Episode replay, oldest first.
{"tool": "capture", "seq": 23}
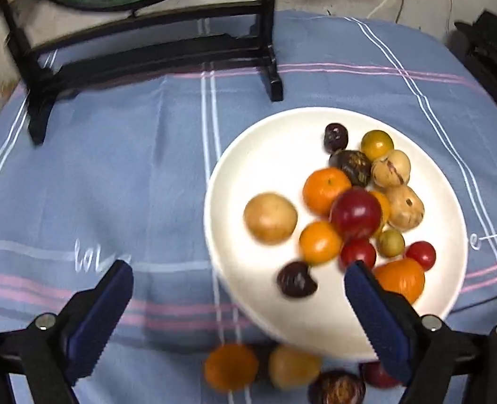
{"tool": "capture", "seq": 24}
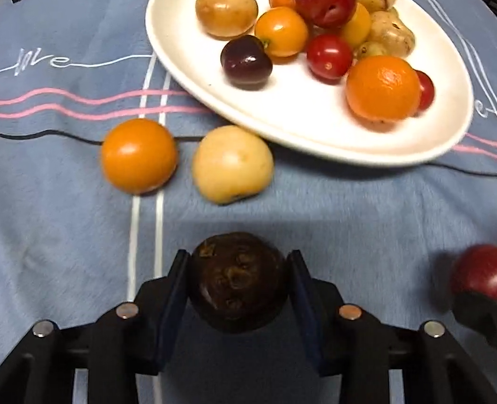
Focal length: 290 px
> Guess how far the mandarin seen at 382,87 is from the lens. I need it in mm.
136 millimeters
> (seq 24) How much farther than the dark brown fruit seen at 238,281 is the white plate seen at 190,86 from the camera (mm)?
25 millimeters
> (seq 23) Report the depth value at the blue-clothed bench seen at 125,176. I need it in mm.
286 millimeters
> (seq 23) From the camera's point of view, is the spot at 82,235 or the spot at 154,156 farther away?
the spot at 154,156
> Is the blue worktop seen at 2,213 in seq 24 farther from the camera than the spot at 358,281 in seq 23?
yes
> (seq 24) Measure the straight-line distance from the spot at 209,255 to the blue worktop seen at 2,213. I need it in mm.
137 millimeters
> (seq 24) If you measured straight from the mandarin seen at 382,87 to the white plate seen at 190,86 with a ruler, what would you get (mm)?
101 millimeters
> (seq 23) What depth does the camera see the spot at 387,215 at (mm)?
235 millimeters
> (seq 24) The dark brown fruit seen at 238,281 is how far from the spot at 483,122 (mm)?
246 millimeters
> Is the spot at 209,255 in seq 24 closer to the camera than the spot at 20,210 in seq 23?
yes
